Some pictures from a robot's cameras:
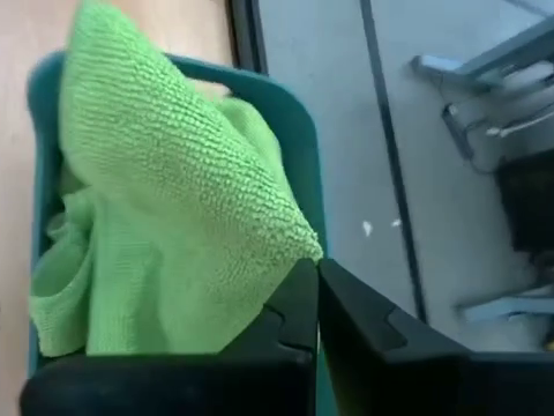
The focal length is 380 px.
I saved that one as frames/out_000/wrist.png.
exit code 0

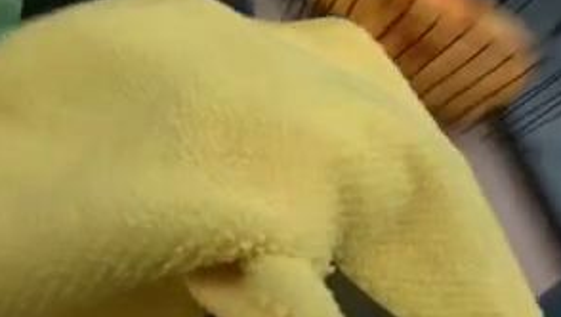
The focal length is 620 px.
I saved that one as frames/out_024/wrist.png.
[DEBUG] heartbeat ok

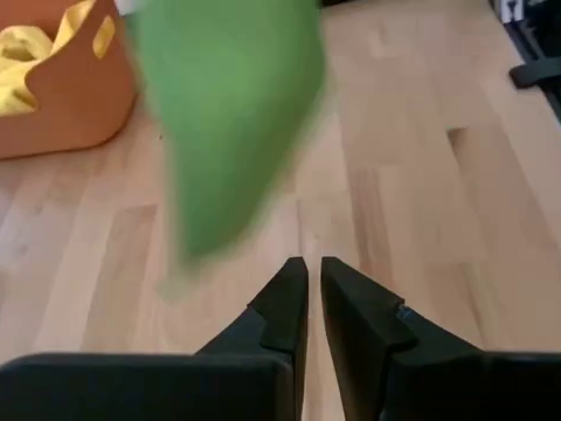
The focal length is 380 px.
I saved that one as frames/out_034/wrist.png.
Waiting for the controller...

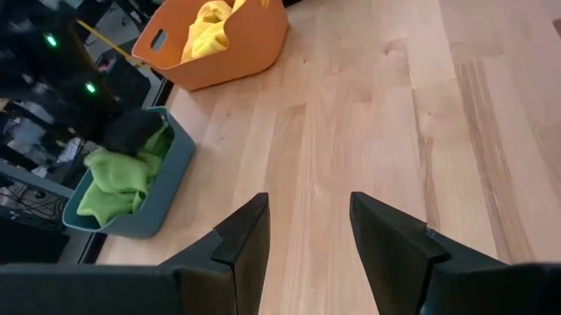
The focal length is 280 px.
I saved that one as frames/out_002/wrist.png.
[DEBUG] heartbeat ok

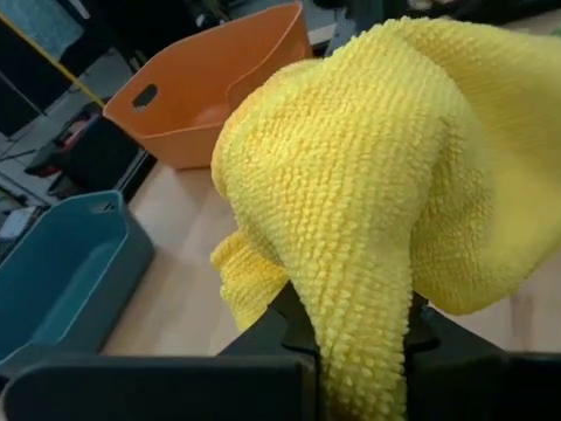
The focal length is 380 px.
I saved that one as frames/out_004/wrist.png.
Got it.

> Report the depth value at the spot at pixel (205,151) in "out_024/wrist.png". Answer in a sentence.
I'd say 9.5 centimeters.
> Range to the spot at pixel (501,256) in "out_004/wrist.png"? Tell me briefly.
Approximately 8.8 centimeters.
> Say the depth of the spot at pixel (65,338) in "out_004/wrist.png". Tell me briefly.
Approximately 34.9 centimeters.
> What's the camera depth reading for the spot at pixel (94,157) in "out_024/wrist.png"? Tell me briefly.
9.6 centimeters, roughly.
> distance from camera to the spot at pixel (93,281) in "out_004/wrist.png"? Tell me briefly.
Estimated at 47.4 centimeters.
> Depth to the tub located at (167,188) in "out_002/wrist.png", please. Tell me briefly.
Looks like 43.3 centimeters.
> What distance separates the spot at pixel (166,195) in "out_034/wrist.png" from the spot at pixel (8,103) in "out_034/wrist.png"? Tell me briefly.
Approximately 19.0 centimeters.
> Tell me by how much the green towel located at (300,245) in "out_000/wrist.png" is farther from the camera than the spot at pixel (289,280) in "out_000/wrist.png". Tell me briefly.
2.6 centimeters farther.
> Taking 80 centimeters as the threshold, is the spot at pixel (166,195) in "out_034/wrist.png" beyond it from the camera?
Nope
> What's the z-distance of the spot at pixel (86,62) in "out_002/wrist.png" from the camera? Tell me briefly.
Roughly 32.8 centimeters from the viewpoint.
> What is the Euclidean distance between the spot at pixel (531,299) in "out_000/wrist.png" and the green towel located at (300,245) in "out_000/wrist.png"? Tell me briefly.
Somewhere around 201.9 centimeters.
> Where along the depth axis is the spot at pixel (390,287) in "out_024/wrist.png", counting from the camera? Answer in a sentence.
It's roughly 10.3 centimeters from the lens.
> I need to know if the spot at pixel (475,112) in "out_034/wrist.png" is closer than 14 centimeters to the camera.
Nope
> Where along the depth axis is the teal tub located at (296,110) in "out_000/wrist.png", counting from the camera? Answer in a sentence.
The depth is 21.0 centimeters.
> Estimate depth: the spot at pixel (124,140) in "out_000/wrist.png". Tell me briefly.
Around 11.5 centimeters.
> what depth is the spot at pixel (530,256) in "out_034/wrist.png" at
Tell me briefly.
Estimated at 26.7 centimeters.
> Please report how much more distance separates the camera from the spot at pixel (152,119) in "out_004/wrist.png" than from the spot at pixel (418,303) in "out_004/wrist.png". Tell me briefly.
Something like 50.1 centimeters.
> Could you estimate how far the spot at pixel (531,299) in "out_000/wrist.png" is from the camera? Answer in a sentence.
I'd estimate 170.7 centimeters.
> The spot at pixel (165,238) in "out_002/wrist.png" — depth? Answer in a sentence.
It's 40.3 centimeters away.
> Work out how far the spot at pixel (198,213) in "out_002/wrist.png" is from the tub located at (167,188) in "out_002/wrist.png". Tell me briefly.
Roughly 7.3 centimeters.
